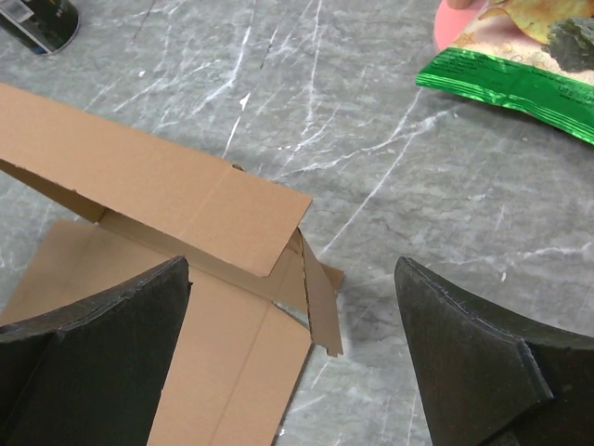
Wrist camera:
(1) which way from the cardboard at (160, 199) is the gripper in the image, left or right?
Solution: right
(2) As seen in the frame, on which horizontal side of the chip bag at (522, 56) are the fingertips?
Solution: left
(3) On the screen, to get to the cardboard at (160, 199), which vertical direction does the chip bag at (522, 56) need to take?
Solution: down
